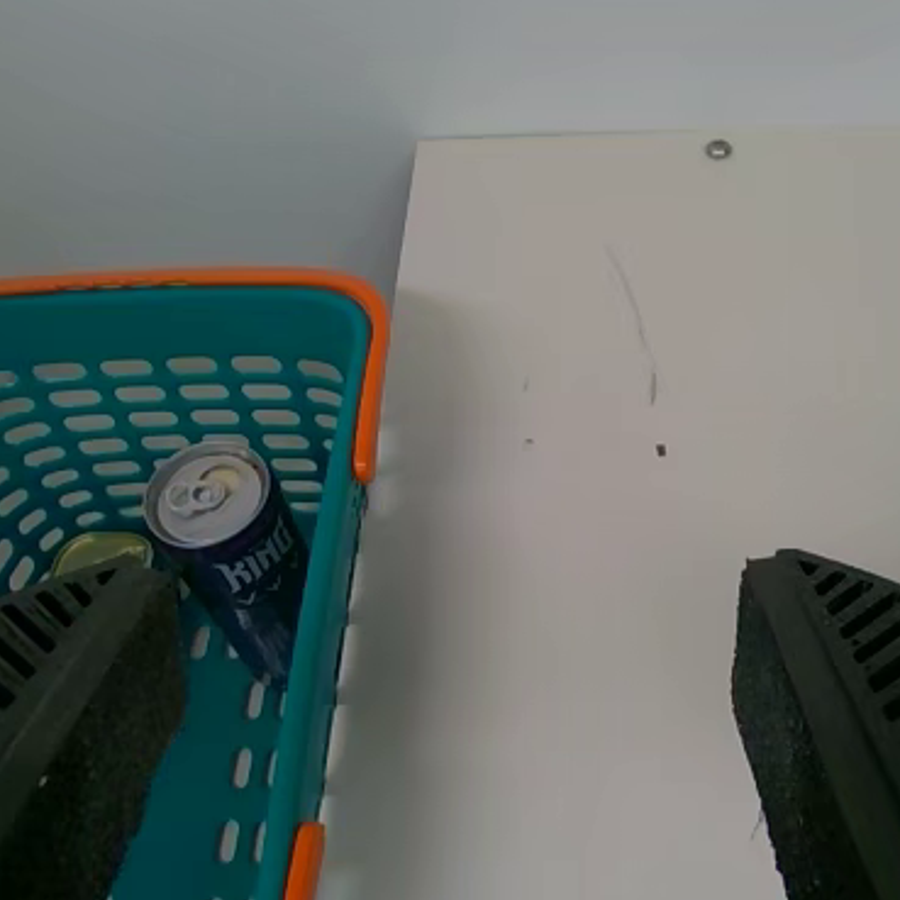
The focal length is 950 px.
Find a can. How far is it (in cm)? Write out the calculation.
Position in the image: (220, 520)
Opposite edges: (195, 590), (292, 520)
Size in pixels = √((292 − 195)² + (590 − 520)²) = 120 px
Actual size ≈ 5.2 cm
Distance = focal length × actual size ÷ size in pixels = 950 × 5.2 ÷ 120 = 41.2 cm
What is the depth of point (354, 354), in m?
0.379
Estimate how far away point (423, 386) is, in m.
0.447
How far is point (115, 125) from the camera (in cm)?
54.4
